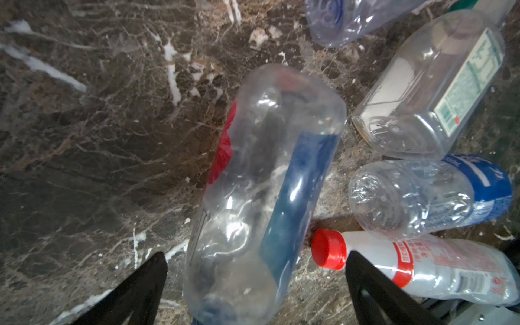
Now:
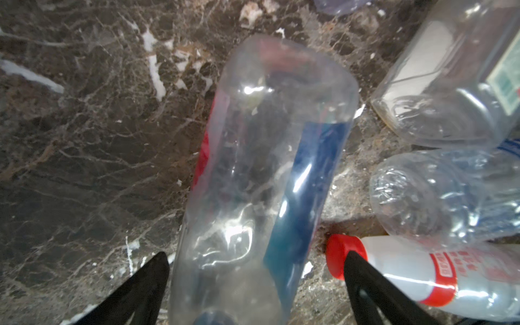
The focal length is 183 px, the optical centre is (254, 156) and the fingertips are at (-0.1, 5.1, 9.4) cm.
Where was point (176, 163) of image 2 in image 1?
[186, 162]
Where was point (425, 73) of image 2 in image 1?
[392, 100]
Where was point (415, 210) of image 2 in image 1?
[383, 208]
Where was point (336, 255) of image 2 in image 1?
[320, 248]
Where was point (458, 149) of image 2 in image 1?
[416, 160]
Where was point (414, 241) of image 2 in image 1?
[382, 233]
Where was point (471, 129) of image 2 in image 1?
[424, 145]
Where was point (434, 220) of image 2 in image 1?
[397, 216]
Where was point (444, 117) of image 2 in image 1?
[406, 134]
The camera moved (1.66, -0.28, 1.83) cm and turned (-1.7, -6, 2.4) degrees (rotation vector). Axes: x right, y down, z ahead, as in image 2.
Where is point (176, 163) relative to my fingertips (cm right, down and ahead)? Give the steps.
In image 1: (186, 162)
Lens distortion: small
Without the rotation = (186, 162) rotated by (1.7, 6, -2.4) degrees = (207, 159)
Parallax in x = 207 - 176 = 31 px
Pixels from centre = 207 - 254 = -47 px
Depth = (focal length * move right - pixels from centre * move ahead) / parallax = (183 * 1.66 - (-47) * 1.83) / 31 = (303.78 - (-86.01)) / 31 = 389.79 / 31 = 12.6 cm
Right of the camera = (x - centre x) * depth / focal length = (176 - 254) * 12.6 / 183 = -5.4 cm
Down from the camera = (y - centre y) * depth / focal length = (163 - 156) * 12.6 / 183 = 0.5 cm
Offset = (right, down, depth) - fingertips = (-5.4, 0.5, 12.6) - (-0.1, 5.1, 9.4) = (-5.3, -4.6, 3.2) cm
Between the fingers? no
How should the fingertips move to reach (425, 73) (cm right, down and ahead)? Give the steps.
In image 1: (392, 100)
Lens distortion: small
Without the rotation = (392, 100) rotated by (1.7, 6, -2.4) degrees = (424, 82)
Parallax in y = 82 - 73 = 9 px, too small to triangulate
Depth by eye ~ 10.5 cm
Right of the camera ~ 9.8 cm
Down from the camera ~ -4.5 cm
Offset = (right, down, depth) - fingertips = (9.8, -4.5, 10.5) - (-0.1, 5.1, 9.4) = (9.9, -9.6, 1.1) cm
Between the fingers? no
